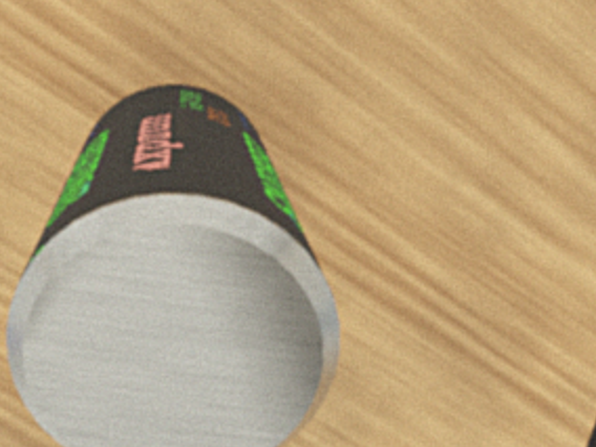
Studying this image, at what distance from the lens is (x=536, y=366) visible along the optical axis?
293mm

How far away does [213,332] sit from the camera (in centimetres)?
12.7

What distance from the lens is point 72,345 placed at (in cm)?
12.3

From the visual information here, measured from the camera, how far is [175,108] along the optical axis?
0.189 m

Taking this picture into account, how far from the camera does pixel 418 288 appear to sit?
272 mm

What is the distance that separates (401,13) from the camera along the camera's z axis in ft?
0.770

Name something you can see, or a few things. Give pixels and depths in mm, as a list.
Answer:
- can (173, 299): 123 mm

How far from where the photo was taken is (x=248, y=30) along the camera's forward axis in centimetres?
22.8
